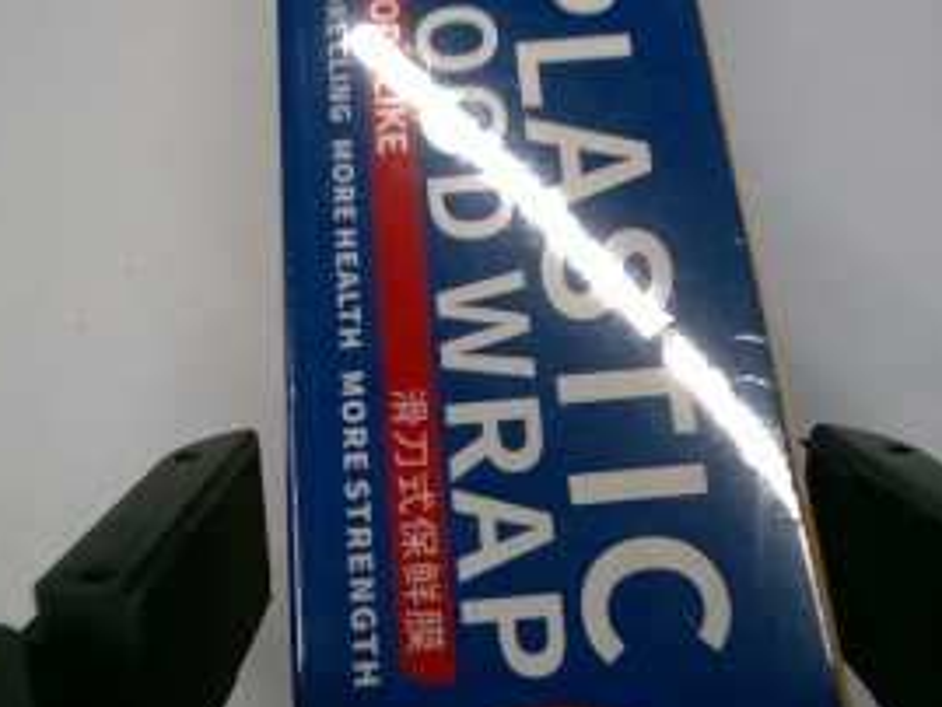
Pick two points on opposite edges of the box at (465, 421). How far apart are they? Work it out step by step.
Physical size ≈ 5.4 cm
Endpoints: (292, 425), (778, 415)
Size in the image = √((778 - 292)² + (425 - 415)²) = 486 px
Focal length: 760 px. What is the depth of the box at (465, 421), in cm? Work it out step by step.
Distance = focal length × physical size / size in the image = 760 × 5.4 / 486 = 8.4 cm
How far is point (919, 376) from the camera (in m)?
0.14
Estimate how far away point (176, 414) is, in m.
0.14
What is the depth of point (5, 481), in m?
0.14
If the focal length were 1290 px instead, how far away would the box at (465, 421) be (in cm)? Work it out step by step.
Distance = focal length × physical size / size in the image = 1290 × 5.4 / 486 = 14.3 cm
